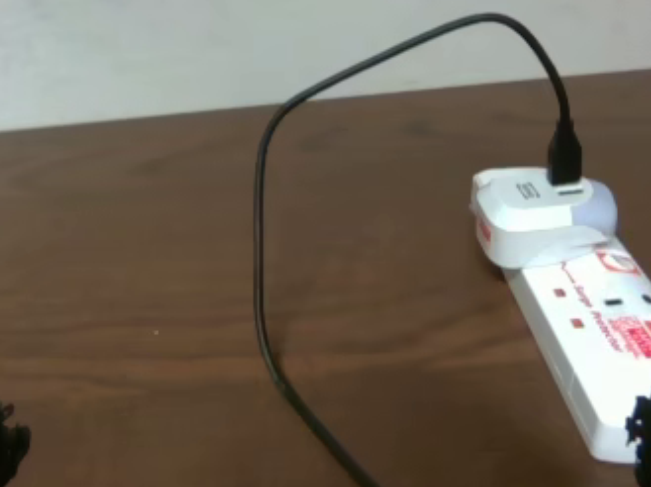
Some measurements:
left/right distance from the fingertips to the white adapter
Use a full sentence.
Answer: The lateral shift required before the jaws line up with the white adapter is 13.5 centimetres right.
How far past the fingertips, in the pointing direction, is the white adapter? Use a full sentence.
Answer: The gripper's remaining advance to be level with the white adapter is 17.0 centimetres.
